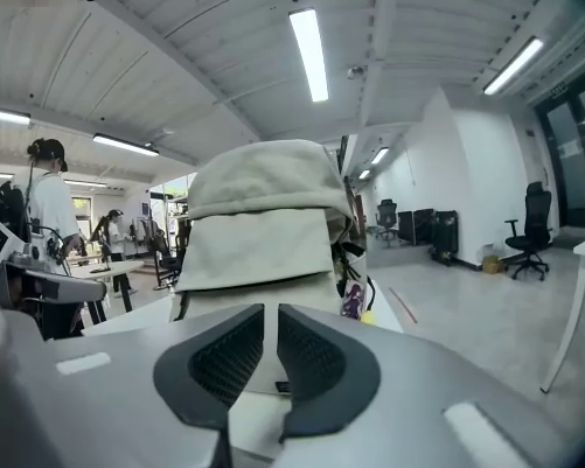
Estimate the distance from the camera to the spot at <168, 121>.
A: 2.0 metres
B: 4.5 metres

A

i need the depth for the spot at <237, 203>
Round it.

0.3 metres

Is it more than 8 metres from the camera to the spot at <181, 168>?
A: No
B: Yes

A

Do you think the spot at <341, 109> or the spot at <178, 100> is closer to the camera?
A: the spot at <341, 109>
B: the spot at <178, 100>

B

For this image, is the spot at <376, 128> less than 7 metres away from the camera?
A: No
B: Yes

B

